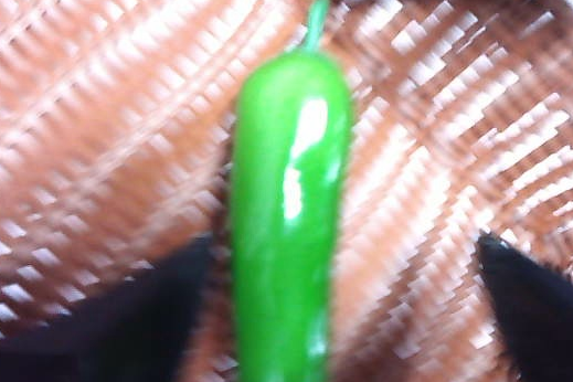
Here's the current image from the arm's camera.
Which way is the cucumber at (x=287, y=234) from the gripper, left or right? Going by the photo, left.
